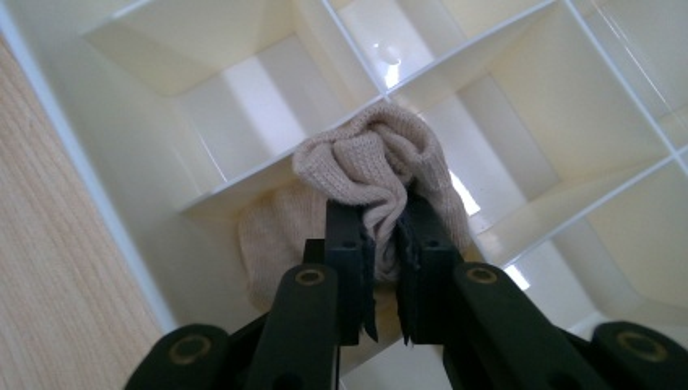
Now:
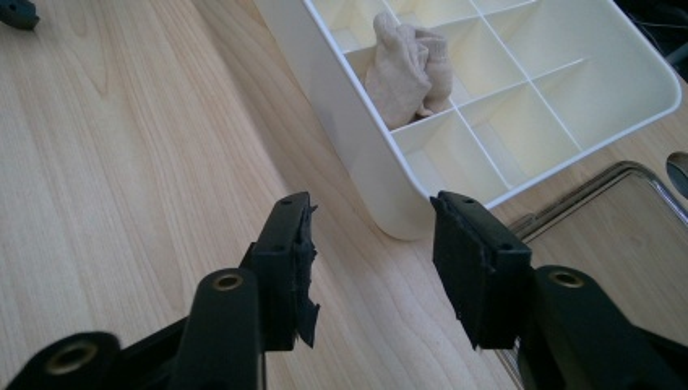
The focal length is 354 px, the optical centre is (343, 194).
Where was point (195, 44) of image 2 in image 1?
[30, 123]
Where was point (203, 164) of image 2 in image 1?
[68, 355]
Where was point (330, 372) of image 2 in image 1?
out of view
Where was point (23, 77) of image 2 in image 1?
out of view
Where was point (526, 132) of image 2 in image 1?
[648, 235]
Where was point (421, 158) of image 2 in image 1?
hidden
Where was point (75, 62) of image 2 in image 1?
out of view
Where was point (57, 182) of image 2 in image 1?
out of view
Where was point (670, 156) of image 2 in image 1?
out of view
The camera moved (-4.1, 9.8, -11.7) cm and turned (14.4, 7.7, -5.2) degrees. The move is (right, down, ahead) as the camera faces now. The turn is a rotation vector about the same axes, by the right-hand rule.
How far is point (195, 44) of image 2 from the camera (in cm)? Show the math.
In image 1: (30, 123)
Lens distortion: small
Corrected for the turn = (30, 123) rotated by (-14.4, -7.7, 5.2) degrees = (-50, 176)
Disparity in x = -50 - 195 = -245 px
Pixels from centre = -50 - 343 = -393 px
Depth = (focal length * move right - pixels from centre * move ahead) / disparity = (354 * (-4.1) - (-393) * (-11.7)) / (-245) = (-1451.4 - 4598.1) / (-245) = -6049.5 / (-245) = 24.7 cm
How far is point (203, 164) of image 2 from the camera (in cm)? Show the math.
In image 1: (68, 355)
Lens distortion: small
Corrected for the turn = (68, 355) rotated by (-14.4, -7.7, 5.2) degrees = (-102, 476)
Disparity in y = 476 - 164 = 312 px
Pixels from centre = 476 - 194 = 282 px
Depth = (focal length * move down - pixels from centre * move ahead) / disparity = (354 * 9.8 - 282 * (-11.7)) / 312 = (3469.2 - (-3299.4)) / 312 = 6768.6 / 312 = 21.7 cm
